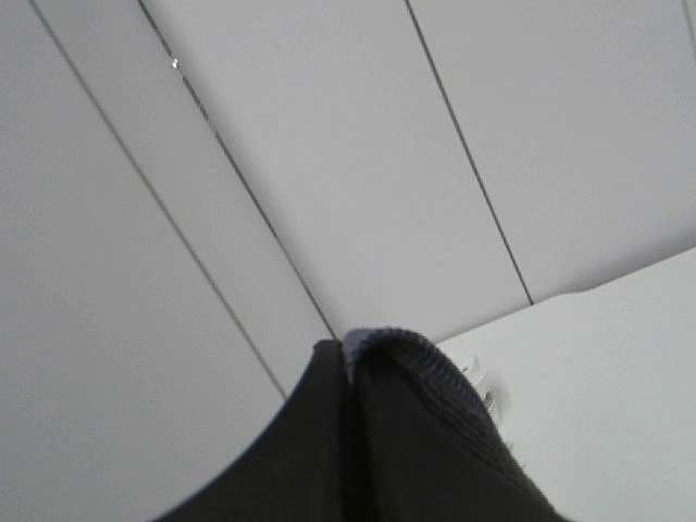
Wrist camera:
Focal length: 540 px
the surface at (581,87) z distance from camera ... 92.5 cm
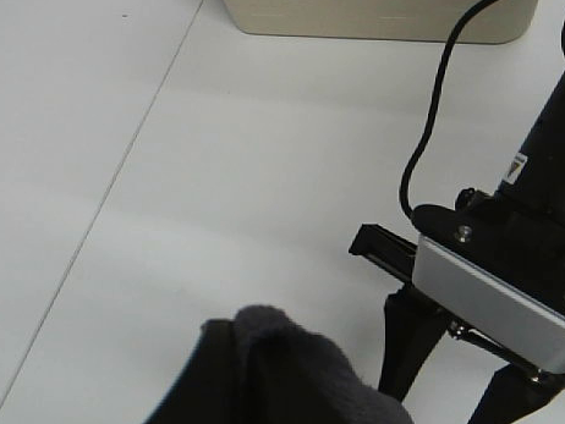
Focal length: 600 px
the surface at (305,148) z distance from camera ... 60.6 cm
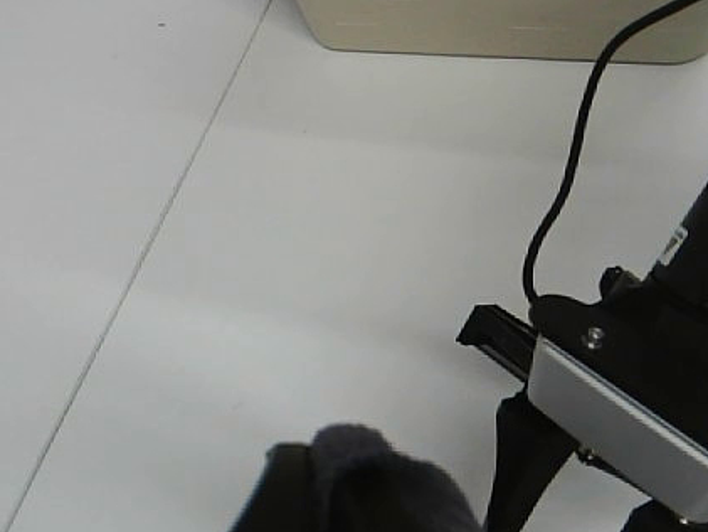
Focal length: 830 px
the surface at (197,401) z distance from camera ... 57.5 cm
